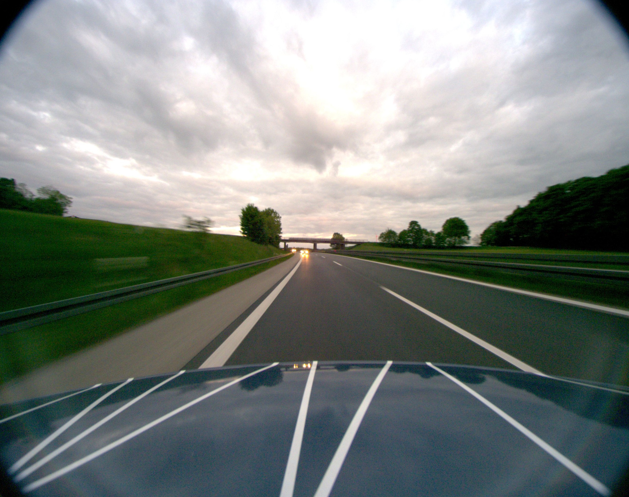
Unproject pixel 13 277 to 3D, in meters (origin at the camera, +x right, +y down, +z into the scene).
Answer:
(-7.89, 0.69, 5.77)

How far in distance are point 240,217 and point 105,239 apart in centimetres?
3553

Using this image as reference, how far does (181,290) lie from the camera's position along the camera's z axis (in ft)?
22.1

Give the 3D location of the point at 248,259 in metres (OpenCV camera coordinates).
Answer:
(-7.38, 0.91, 24.27)

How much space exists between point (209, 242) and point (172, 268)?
9730mm

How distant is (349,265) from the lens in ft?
67.1

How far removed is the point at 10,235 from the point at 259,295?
833 centimetres

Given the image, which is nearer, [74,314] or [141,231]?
[74,314]

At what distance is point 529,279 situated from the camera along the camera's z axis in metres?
7.38

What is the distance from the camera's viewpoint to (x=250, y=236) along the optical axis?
45116mm

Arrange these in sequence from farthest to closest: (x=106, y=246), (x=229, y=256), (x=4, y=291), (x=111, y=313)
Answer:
(x=229, y=256) > (x=106, y=246) > (x=4, y=291) > (x=111, y=313)

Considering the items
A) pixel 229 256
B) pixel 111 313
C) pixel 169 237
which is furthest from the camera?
pixel 229 256

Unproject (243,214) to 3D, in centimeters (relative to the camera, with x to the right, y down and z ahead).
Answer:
(-1463, -734, 4461)

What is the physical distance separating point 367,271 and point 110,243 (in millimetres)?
14099

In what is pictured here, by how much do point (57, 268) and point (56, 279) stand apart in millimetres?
561

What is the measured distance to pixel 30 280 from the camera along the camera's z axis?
230 inches

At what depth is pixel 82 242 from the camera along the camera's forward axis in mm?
9450

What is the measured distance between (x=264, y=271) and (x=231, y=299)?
343 inches

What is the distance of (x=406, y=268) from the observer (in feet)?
54.2

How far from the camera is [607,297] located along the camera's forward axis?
6008mm

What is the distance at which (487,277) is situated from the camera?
10086 mm

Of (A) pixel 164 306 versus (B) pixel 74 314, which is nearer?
(B) pixel 74 314

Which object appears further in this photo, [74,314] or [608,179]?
[608,179]
